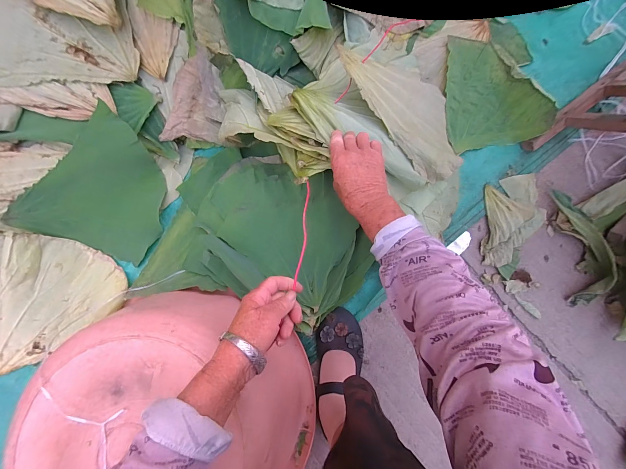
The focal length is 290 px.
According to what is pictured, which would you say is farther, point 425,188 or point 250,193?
point 250,193

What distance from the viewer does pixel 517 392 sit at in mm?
221

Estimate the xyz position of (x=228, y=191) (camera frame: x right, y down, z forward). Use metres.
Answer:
(-0.164, -0.084, 0.573)

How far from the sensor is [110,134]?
54.6 centimetres

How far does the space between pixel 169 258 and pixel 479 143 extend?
67.3 cm

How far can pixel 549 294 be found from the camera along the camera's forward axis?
565 millimetres

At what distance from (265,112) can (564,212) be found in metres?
0.609

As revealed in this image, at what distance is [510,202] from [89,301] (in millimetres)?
867

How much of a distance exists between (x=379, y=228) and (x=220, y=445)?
0.283 m

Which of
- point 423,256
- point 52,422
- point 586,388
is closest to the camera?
point 423,256

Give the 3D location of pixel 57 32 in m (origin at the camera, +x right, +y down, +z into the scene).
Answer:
(-0.467, -0.371, 0.544)

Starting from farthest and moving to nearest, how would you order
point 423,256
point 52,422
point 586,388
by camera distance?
1. point 586,388
2. point 52,422
3. point 423,256

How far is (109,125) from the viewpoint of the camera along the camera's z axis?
54.7 cm

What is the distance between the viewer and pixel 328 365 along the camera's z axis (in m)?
0.516

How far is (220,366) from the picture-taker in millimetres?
289

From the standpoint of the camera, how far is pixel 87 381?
1.318ft

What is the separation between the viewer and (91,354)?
0.408 metres

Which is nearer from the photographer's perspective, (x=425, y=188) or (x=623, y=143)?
(x=425, y=188)

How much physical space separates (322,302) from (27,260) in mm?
550

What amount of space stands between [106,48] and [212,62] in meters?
0.208

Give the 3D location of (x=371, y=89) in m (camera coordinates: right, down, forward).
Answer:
(0.101, -0.250, 0.498)

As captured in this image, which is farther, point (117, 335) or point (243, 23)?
point (243, 23)

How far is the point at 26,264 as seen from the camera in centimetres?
54.7
